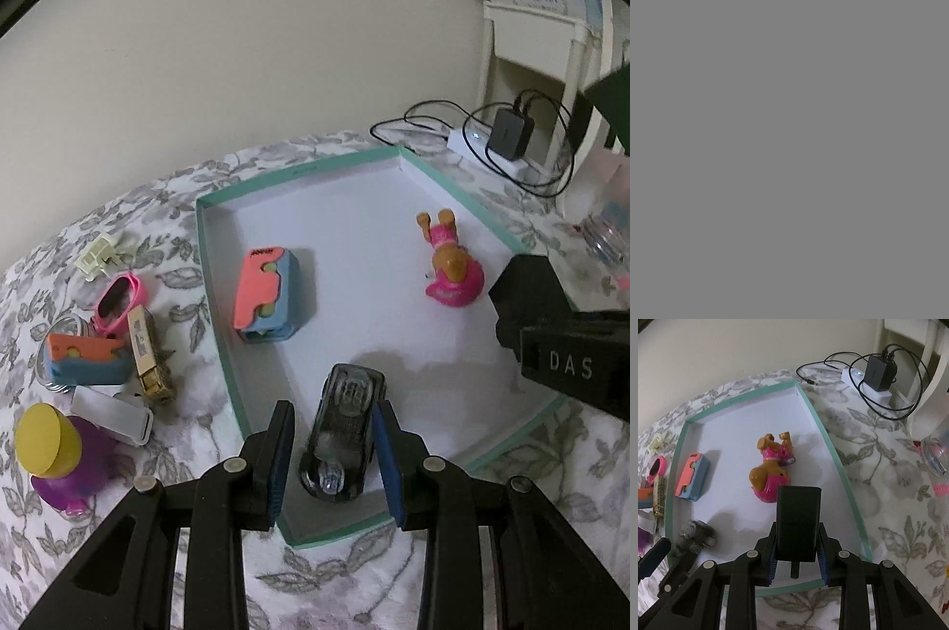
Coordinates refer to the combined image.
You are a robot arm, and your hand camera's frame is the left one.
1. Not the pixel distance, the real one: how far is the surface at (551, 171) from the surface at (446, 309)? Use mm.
350 millimeters
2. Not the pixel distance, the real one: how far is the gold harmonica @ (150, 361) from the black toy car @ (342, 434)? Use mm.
130 millimeters
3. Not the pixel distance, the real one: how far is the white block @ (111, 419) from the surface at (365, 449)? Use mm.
138 millimeters
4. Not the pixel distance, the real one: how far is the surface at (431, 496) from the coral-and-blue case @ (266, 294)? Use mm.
150 millimeters
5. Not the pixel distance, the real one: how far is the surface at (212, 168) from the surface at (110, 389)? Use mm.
309 millimeters
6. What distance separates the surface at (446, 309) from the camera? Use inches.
7.5 inches
